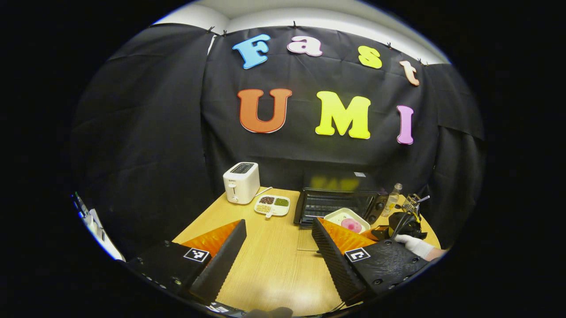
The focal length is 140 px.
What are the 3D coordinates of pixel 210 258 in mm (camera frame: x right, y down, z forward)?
(-48, 74, 65)

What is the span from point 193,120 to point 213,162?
32.2cm

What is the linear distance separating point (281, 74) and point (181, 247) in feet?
2.886

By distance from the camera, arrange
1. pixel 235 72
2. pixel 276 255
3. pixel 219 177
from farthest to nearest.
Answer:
pixel 219 177
pixel 235 72
pixel 276 255

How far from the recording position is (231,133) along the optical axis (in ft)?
2.403

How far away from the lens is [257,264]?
293mm

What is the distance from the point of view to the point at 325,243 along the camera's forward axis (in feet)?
0.329

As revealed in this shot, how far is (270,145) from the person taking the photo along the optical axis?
761 millimetres

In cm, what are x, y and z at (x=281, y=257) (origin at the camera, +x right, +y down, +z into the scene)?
(0.1, 32.0, 32.8)

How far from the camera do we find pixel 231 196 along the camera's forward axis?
22.13 inches

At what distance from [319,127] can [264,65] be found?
0.539 m

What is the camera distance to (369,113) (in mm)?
661

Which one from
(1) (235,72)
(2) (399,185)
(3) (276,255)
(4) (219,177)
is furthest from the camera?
(4) (219,177)

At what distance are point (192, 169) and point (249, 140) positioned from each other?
383mm

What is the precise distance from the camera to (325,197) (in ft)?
1.941

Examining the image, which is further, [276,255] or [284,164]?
[284,164]

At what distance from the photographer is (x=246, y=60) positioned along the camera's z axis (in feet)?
2.041

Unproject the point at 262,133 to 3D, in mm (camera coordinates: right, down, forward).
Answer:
(-105, -179, 751)

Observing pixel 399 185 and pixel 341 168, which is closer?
pixel 399 185

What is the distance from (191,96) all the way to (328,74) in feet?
2.524

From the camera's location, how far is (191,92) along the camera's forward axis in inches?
21.47

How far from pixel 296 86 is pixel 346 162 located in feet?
1.846

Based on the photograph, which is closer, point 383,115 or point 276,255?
point 276,255
